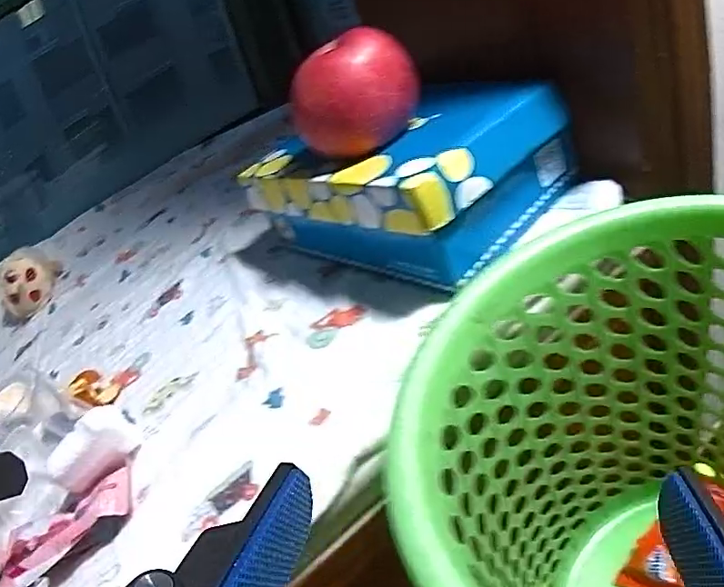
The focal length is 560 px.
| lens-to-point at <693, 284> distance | 279 millimeters |
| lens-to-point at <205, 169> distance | 823 millimeters |
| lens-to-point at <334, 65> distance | 339 millimeters |
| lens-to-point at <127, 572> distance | 273 millimeters |
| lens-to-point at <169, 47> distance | 846 millimeters |
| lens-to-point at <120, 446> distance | 338 millimeters |
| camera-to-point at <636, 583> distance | 320 millimeters |
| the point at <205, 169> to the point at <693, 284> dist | 717 millimeters |
